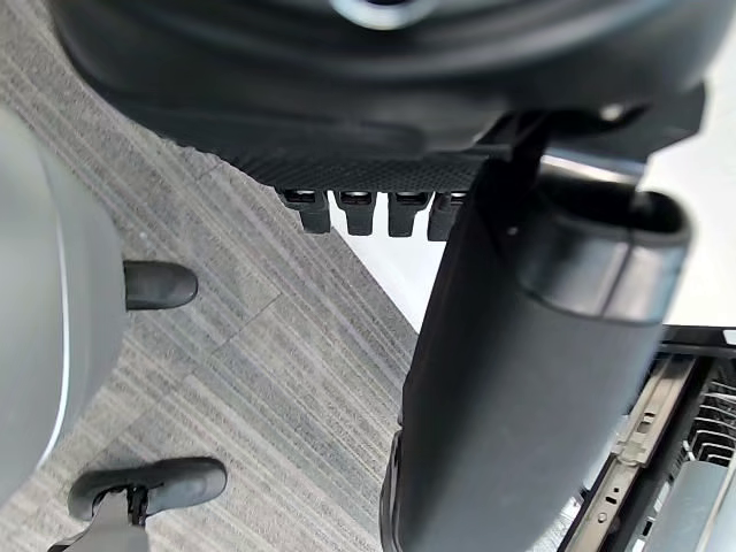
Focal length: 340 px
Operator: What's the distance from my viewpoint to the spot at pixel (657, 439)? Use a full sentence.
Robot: The distance from the camera to the spot at pixel (657, 439) comes out to 31.5 centimeters.
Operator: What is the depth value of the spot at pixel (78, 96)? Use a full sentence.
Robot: The camera sees the spot at pixel (78, 96) at a depth of 48.1 centimeters.
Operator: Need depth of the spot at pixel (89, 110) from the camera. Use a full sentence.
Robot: The distance from the camera to the spot at pixel (89, 110) comes out to 48.7 centimeters.
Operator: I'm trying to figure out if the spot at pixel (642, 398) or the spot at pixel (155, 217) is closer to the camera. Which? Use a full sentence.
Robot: For the spot at pixel (642, 398) versus the spot at pixel (155, 217), closer to the camera is the spot at pixel (642, 398).
